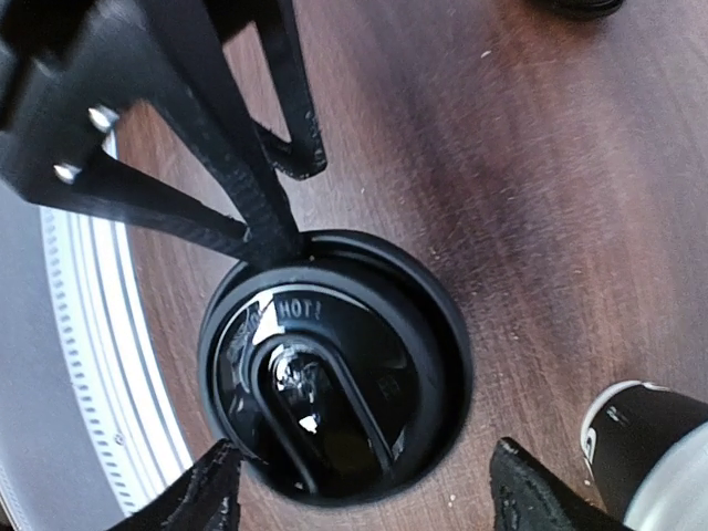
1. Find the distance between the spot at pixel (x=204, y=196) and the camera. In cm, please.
24.2 centimeters
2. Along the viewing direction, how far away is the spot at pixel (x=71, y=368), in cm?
27.4 centimeters
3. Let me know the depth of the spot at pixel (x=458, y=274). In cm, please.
20.5 centimeters
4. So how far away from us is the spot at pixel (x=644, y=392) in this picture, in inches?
6.1 inches
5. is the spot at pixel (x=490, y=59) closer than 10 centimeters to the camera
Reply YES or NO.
NO
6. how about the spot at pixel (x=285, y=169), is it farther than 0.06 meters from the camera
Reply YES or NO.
YES
